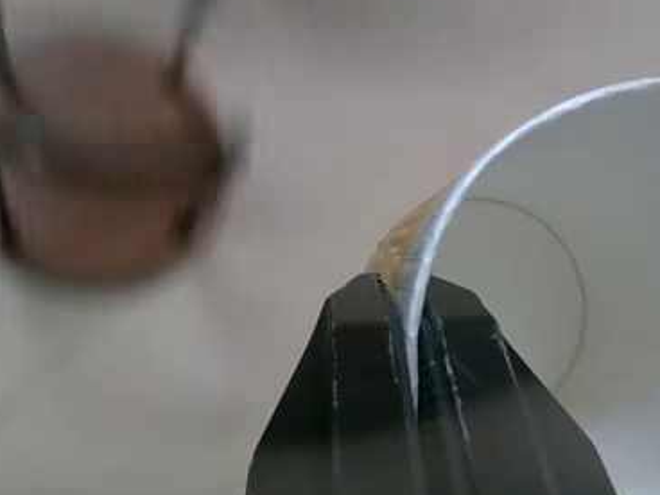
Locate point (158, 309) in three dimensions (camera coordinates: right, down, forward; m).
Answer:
(-0.065, 0.023, 0.270)

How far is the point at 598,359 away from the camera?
0.15 m

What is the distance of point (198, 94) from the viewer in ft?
0.94

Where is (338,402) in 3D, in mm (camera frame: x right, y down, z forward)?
(1, 14, 65)

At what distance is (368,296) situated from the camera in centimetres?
8.0

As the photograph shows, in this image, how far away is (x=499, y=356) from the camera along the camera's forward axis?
0.07m

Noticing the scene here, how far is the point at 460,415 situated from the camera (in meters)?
0.07

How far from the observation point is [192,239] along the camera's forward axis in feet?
0.92

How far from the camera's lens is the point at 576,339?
15.1 centimetres

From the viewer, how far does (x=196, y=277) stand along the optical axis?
0.909 ft

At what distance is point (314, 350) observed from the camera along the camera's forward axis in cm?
7.3
